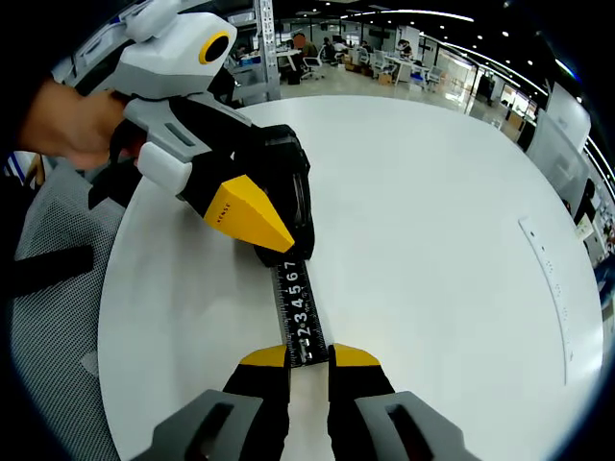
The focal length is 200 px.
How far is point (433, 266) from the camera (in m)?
0.157
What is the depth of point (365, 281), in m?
0.153
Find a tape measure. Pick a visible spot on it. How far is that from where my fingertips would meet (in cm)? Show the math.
Where the fingertips would meet: at (316, 337), depth ≈ 12.5 cm
Tape measure: at (300, 322), depth ≈ 11.4 cm
Ahead = object depth − fingertip depth = 11.4 − 12.5 = -1.1 cm
Right of the fingertips ≈ -1.0 cm
Down from the fingertips ≈ -1.6 cm
Distance = √(ahead² + right² + down²) = √((-1.1)² + (-1.0)² + (-1.6)²) = 2.2 cm
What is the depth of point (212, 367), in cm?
11.7
